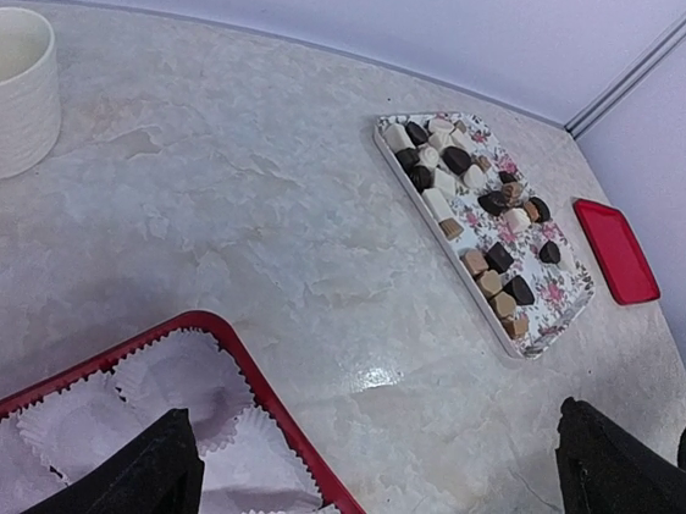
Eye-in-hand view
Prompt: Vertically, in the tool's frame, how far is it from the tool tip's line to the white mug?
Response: 7.9 cm up.

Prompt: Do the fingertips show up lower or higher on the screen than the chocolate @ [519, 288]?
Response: Lower.

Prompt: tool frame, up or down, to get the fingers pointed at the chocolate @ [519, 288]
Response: Down.

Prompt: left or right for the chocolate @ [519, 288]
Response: Right.

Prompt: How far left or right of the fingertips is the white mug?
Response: 21.2 cm left.

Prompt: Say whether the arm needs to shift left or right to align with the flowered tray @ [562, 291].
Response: Right.

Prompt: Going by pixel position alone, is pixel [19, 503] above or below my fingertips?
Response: Below.

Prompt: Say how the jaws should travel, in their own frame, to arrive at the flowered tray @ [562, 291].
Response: 22.9 cm right; 19.9 cm down; 33.2 cm forward.

